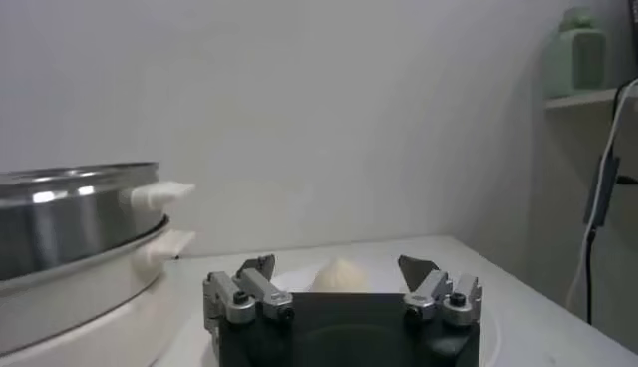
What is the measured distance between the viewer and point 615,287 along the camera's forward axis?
2.517 ft

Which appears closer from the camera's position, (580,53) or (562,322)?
(562,322)

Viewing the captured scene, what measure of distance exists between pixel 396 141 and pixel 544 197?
0.38 metres

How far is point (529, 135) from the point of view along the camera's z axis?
2.352 ft

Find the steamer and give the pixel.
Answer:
(80, 249)

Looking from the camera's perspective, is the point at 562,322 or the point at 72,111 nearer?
the point at 562,322

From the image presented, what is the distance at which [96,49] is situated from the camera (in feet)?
2.00

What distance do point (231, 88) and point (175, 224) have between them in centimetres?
29.7

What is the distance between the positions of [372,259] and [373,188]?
0.488ft

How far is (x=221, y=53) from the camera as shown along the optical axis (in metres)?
0.62

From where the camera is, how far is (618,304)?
772 mm

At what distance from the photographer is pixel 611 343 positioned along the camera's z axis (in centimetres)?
38.6

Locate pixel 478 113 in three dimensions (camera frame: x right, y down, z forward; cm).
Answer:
(33.4, -15.4, 69.8)

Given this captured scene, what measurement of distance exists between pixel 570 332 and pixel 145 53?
0.81 meters

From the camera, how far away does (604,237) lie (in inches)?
29.54

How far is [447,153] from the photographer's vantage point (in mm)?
703

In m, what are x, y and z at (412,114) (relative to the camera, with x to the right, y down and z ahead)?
(0.187, -0.148, 0.682)

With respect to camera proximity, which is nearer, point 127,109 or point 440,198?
point 127,109
